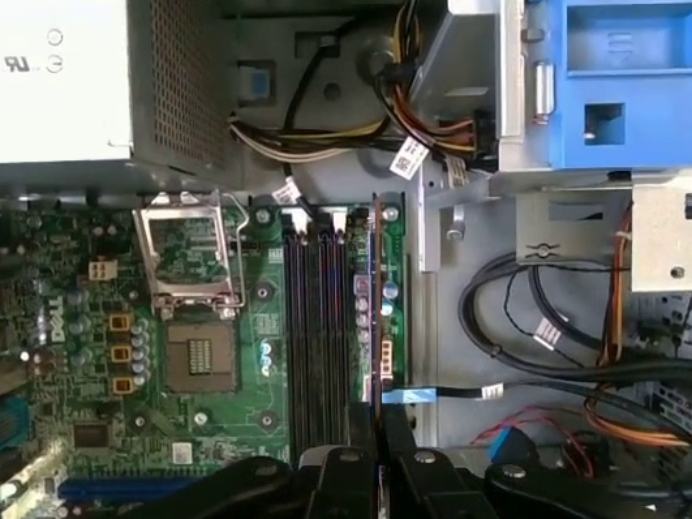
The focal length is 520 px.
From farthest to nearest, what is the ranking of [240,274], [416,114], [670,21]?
1. [240,274]
2. [416,114]
3. [670,21]

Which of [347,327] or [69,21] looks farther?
[347,327]

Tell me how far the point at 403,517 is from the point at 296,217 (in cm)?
18.6

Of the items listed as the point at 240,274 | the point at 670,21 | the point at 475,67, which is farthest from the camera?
the point at 240,274

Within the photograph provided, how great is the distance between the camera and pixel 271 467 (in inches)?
4.21

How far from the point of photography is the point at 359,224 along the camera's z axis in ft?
0.954

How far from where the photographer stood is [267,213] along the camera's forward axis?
29.0 centimetres

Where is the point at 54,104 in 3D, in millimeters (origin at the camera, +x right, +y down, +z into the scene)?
(-84, -45, 147)

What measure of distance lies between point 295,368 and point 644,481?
208 mm

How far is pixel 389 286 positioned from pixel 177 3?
0.171m

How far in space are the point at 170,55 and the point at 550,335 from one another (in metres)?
0.244

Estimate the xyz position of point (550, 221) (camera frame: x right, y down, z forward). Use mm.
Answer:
(98, -18, 248)

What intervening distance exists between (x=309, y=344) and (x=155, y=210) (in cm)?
11.0

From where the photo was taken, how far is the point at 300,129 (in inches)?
11.25

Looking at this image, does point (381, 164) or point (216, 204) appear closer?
point (216, 204)

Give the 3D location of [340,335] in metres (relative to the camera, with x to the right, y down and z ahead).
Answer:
(-0.003, 0.043, 0.289)

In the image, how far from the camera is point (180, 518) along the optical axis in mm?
88

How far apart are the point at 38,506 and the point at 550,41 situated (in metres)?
0.358

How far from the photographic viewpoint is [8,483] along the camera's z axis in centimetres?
30.3

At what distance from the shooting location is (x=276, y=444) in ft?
0.987

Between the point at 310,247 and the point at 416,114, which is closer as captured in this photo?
the point at 416,114

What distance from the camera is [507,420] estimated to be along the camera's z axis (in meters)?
0.311

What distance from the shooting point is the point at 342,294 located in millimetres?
288
